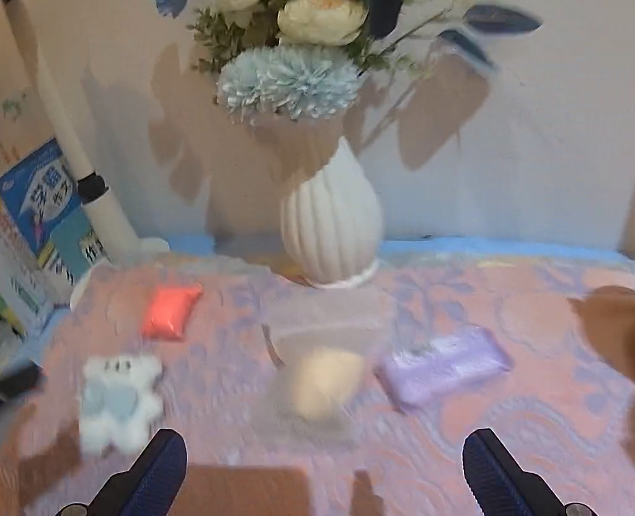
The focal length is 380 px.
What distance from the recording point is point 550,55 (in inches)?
9.93

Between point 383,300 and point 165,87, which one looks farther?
point 165,87

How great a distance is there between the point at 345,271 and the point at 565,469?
23.4 cm

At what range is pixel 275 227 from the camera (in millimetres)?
466

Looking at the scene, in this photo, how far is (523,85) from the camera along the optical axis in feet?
0.918

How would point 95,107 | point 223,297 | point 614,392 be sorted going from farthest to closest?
1. point 95,107
2. point 223,297
3. point 614,392

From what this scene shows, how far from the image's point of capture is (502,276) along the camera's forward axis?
31.2cm

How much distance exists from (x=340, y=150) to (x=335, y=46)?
0.091 m

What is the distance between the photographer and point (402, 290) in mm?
323

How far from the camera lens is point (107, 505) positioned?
0.062 m

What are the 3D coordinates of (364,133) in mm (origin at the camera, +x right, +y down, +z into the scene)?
(45, -123, 361)

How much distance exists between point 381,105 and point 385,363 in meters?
0.235

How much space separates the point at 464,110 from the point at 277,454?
1.061ft

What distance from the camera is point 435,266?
342 mm

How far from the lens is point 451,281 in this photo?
0.319 meters

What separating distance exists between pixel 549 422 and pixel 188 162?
0.447 meters

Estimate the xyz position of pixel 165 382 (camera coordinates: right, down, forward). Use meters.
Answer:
(-0.130, 0.101, 0.294)

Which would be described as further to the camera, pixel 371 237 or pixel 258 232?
pixel 258 232

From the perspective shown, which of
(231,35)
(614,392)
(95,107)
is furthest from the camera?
(95,107)

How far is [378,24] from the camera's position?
23.1 cm

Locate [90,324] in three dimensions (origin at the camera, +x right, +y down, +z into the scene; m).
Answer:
(-0.247, 0.062, 0.360)

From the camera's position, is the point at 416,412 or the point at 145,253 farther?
the point at 145,253

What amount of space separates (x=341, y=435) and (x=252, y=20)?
0.295 meters
